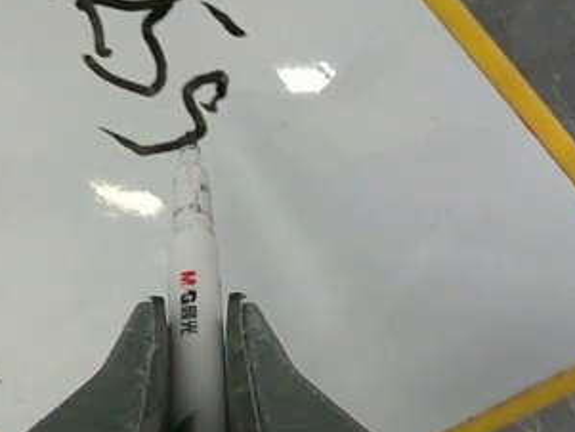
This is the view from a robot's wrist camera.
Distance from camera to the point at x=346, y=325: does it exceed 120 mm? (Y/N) Y
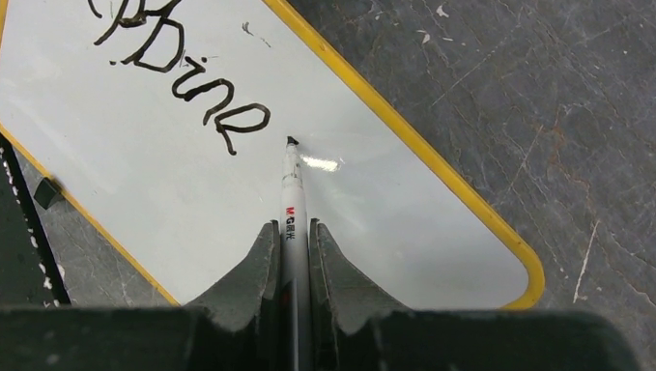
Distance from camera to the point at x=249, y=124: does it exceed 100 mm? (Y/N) Y
